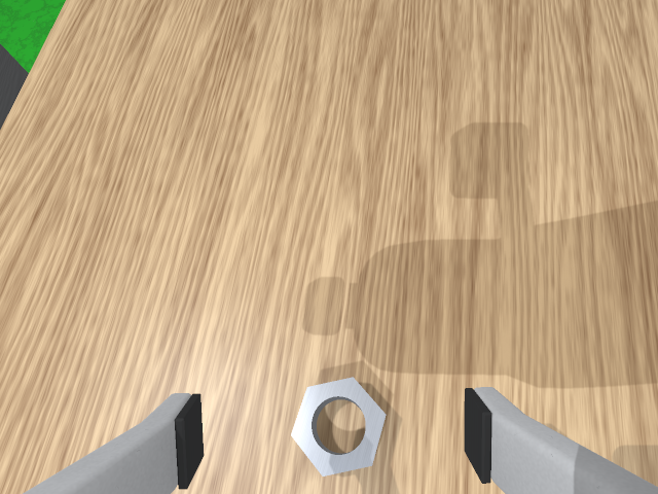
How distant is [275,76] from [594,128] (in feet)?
0.690

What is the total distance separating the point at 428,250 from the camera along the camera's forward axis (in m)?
0.255

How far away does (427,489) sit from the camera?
20.9cm

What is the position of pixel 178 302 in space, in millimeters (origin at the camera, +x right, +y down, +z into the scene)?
(-86, 31, 256)

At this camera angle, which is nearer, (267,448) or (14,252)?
(267,448)

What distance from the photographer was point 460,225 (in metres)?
0.259

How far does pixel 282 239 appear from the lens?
10.45 inches

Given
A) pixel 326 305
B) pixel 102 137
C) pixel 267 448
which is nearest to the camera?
pixel 267 448

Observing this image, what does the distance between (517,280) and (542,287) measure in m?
0.013

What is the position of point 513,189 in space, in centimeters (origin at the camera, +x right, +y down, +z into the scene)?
(10.9, -3.4, 26.5)

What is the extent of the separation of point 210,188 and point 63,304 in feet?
0.356

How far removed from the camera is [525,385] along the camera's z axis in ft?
0.730

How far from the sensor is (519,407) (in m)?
0.219

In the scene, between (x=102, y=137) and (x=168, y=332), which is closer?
(x=168, y=332)

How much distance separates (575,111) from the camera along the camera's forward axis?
0.282 metres

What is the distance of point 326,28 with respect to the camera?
1.077 ft

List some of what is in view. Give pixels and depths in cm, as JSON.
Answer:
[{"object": "nut", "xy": [309, 426], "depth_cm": 20.5}]
